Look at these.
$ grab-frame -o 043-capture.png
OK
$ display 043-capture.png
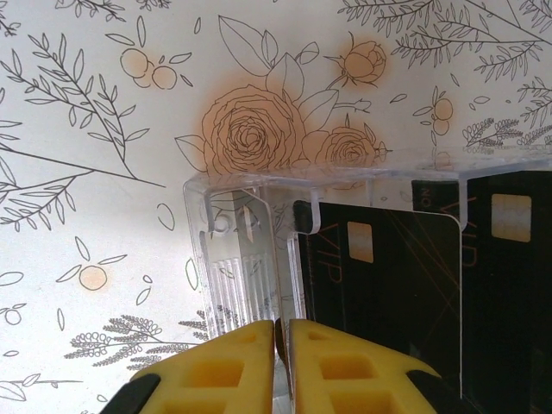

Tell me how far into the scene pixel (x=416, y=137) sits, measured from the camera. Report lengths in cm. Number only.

15.1

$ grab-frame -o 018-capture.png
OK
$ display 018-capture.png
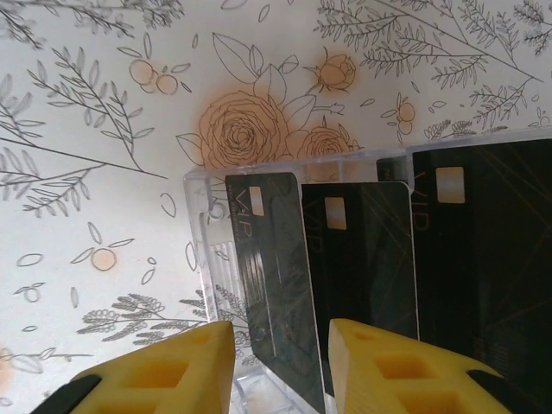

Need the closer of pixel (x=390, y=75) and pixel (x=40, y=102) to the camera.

pixel (x=40, y=102)

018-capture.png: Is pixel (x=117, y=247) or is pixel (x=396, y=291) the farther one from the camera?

pixel (x=117, y=247)

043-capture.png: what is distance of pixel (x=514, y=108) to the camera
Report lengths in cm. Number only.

16.5

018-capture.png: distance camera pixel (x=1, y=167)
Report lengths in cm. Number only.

12.4

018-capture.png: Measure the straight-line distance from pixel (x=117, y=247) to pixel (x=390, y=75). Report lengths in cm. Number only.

15.4

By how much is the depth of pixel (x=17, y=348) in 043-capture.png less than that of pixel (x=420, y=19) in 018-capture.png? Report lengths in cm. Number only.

5.7

